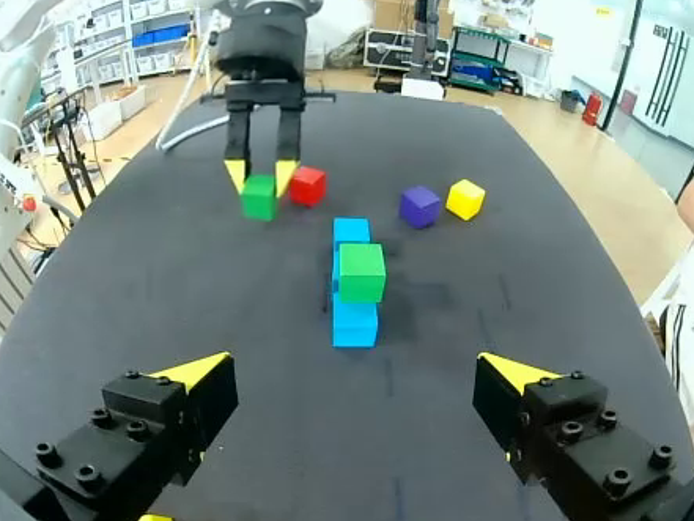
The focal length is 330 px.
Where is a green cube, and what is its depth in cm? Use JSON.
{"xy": [362, 262], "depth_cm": 22.2}
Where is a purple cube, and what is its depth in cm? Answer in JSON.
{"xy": [417, 205], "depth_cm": 33.1}
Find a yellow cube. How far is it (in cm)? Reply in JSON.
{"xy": [468, 197], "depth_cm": 35.2}
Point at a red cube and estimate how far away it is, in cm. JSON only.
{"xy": [306, 181], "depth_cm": 34.3}
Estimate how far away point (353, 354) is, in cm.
23.3
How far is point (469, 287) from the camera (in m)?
0.292
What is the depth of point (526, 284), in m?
0.301
